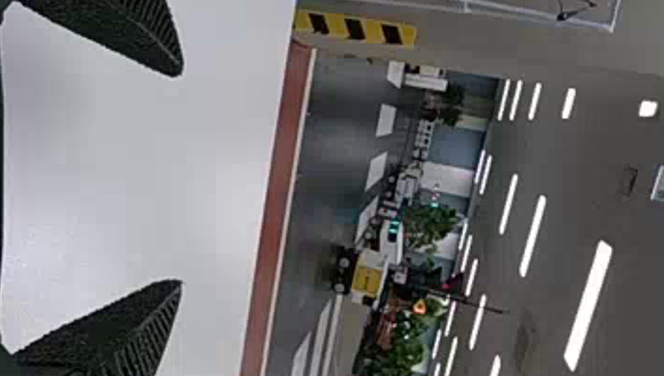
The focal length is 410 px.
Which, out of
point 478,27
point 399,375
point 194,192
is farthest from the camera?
point 399,375

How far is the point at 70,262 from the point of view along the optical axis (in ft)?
0.916

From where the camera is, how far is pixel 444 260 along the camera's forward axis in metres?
12.508

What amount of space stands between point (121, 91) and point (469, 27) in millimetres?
1886

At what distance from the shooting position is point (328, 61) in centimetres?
342.5

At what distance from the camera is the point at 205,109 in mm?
386

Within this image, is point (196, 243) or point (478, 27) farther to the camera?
point (478, 27)

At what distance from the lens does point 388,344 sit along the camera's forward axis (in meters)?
10.831

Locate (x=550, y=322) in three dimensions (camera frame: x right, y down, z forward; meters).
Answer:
(2.505, 1.542, 4.608)

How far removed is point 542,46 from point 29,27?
1996 mm

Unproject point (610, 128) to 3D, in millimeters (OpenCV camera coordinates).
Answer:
(2901, -618, 4104)

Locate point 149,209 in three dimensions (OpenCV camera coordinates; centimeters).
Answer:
(-15.1, 1.8, 34.3)

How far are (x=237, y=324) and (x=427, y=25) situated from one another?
5.725 ft

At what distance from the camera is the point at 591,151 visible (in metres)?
4.488

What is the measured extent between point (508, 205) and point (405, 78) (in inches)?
134.17

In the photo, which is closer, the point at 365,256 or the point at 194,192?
the point at 194,192

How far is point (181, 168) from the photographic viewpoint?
0.372 meters

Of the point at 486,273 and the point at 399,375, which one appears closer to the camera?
the point at 486,273

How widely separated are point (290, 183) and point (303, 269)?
4.236ft

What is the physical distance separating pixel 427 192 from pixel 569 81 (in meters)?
11.308

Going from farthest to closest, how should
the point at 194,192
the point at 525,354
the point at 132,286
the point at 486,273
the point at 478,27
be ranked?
the point at 486,273 > the point at 525,354 > the point at 478,27 > the point at 194,192 > the point at 132,286

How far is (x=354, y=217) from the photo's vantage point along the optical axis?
251.95 inches

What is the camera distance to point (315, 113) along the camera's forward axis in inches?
134.59
